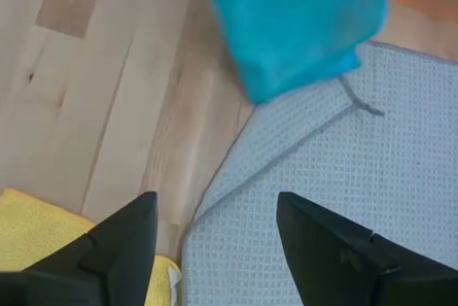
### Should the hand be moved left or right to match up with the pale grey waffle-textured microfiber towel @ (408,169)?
Compared with the jaws, the pale grey waffle-textured microfiber towel @ (408,169) is off to the right.

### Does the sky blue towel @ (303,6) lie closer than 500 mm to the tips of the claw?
yes

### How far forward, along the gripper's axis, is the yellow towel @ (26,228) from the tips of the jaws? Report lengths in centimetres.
Along the tool axis, the yellow towel @ (26,228) sits beyond the tool tip by 13.9 cm.

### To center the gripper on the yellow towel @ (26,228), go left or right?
With the gripper as reference, the yellow towel @ (26,228) sits to the left.

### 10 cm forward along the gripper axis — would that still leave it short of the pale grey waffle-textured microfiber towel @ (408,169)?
yes

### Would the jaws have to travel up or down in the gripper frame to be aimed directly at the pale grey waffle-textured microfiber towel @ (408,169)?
For pointing at the pale grey waffle-textured microfiber towel @ (408,169), the required vertical shift in the gripper's frame is down.

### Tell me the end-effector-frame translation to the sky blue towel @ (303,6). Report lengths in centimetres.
In the end effector's own frame, reaching the sky blue towel @ (303,6) takes a move of 9.3 cm right, 6.8 cm up and 22.6 cm forward.

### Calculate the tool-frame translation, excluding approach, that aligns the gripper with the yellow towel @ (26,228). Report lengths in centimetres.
The in-plane displacement from the gripper axis to the yellow towel @ (26,228) amounts to 14.4 cm left and 10.5 cm down.

